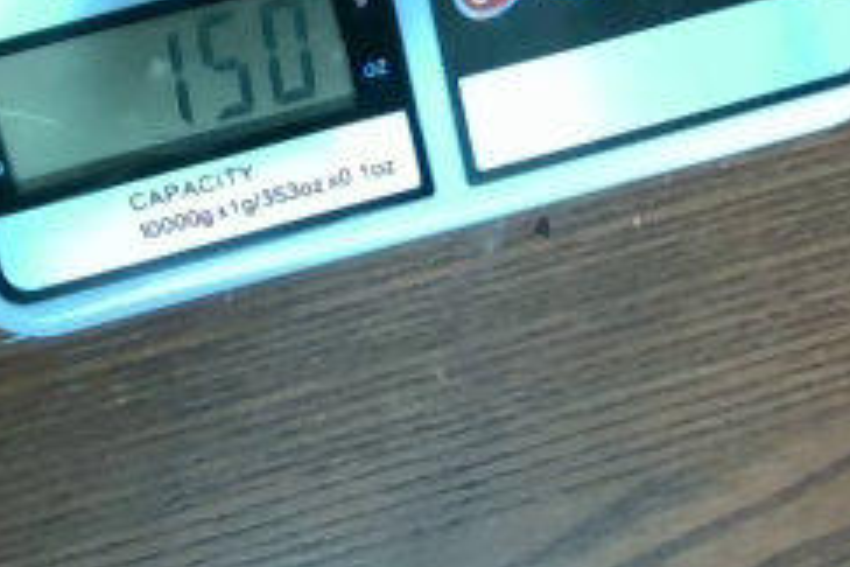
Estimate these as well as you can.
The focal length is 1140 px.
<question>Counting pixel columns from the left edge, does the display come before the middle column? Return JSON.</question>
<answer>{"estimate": "yes"}</answer>
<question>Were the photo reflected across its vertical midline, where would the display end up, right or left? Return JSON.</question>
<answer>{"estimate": "right"}</answer>
